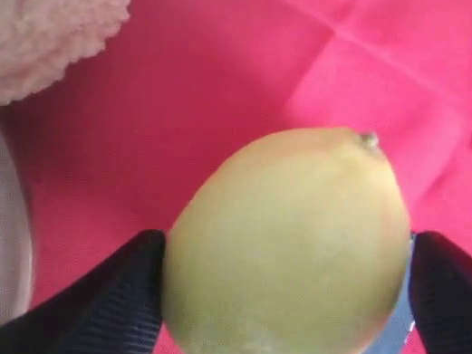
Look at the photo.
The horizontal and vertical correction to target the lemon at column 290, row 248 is 0.1 inches left and 0.7 inches up.
